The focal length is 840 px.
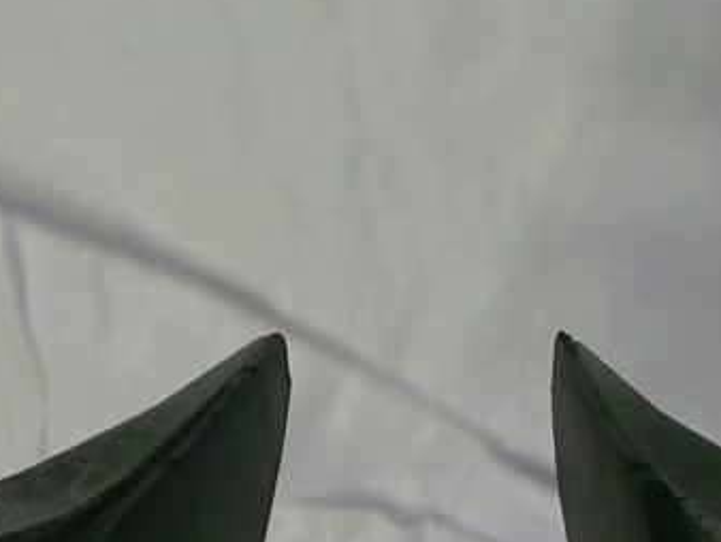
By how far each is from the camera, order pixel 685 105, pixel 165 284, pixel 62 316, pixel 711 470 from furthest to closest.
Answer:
pixel 62 316 → pixel 165 284 → pixel 685 105 → pixel 711 470

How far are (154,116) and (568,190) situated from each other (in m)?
0.134

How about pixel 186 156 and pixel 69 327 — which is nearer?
pixel 186 156

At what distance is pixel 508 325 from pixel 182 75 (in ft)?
0.427

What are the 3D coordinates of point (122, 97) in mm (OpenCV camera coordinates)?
(-76, -56, 277)

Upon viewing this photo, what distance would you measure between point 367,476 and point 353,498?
0.012 metres

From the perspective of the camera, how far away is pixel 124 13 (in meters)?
0.268

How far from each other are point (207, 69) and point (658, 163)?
141 millimetres

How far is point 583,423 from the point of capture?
0.359 feet

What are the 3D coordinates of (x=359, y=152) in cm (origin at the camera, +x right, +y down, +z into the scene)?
(0.0, -3.7, 26.4)

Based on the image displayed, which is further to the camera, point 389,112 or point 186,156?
point 186,156

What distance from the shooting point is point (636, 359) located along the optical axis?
0.259 m

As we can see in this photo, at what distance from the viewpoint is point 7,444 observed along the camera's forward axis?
1.216ft

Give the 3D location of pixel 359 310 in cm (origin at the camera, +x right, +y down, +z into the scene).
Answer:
(0.0, 1.3, 28.6)

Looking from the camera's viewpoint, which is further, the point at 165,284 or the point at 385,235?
the point at 165,284

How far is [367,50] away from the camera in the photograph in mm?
251

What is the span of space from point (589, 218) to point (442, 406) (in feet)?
0.282

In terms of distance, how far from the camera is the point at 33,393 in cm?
35.3

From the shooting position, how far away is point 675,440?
0.093 metres

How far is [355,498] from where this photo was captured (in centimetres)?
31.2

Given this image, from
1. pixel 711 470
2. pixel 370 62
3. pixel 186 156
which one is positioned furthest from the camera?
pixel 186 156

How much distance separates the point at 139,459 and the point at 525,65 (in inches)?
7.05

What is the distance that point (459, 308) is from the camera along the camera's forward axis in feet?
0.897
